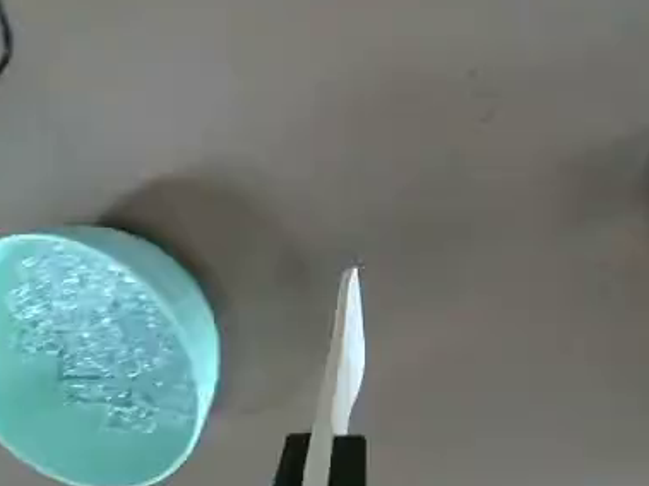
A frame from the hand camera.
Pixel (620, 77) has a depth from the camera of 15.0 inches.
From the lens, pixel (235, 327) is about 20.7 inches away.
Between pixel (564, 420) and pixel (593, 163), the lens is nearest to pixel (593, 163).
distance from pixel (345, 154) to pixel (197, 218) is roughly 5.0 inches
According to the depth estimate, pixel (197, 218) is 19.7 inches from the camera.
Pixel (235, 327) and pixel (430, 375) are 6.1 inches apart.
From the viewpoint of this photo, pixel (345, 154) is 17.7 inches away.
